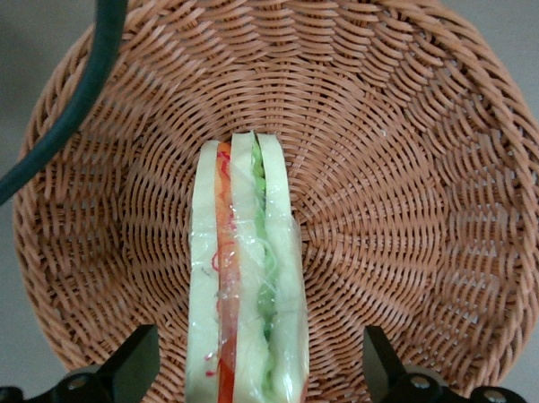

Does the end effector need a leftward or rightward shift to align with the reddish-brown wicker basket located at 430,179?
right
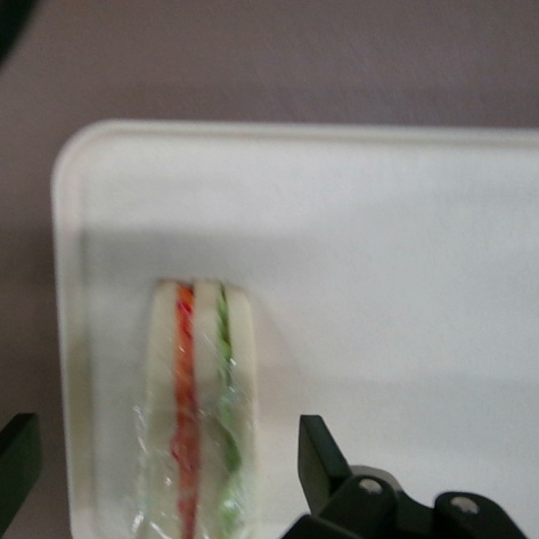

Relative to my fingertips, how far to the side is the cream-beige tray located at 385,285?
10.3 centimetres to the right
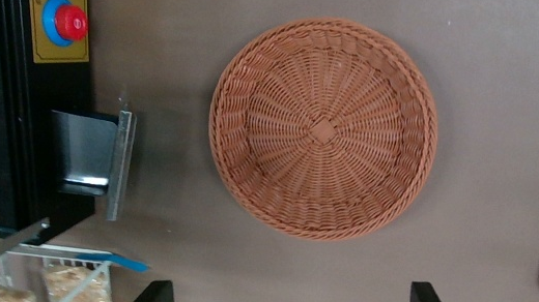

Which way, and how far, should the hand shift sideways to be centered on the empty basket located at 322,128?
1.1 centimetres to the right
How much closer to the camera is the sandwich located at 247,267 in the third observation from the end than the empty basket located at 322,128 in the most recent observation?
40.0 centimetres
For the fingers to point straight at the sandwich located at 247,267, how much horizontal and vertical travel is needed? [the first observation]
0.6 centimetres to the left, then 3.3 centimetres up
